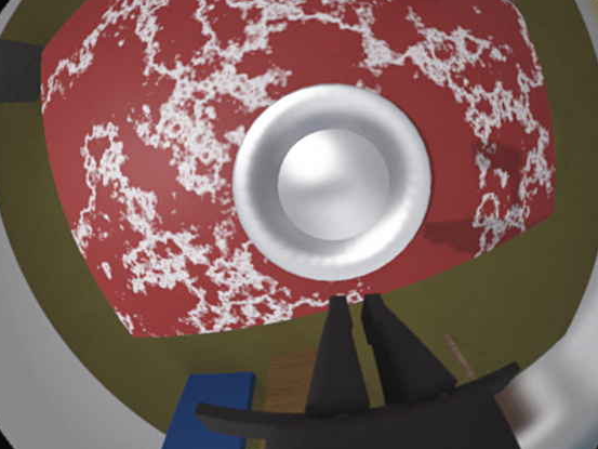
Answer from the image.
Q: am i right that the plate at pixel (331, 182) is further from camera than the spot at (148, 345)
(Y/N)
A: N
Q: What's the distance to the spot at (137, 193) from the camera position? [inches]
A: ~10.0 inches
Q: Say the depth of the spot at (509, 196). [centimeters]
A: ~24.6 centimeters
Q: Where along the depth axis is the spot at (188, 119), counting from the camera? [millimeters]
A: ~225 millimeters
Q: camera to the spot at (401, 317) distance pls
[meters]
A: ~1.480 meters
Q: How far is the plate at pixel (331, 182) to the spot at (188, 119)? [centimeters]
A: ~18.0 centimeters
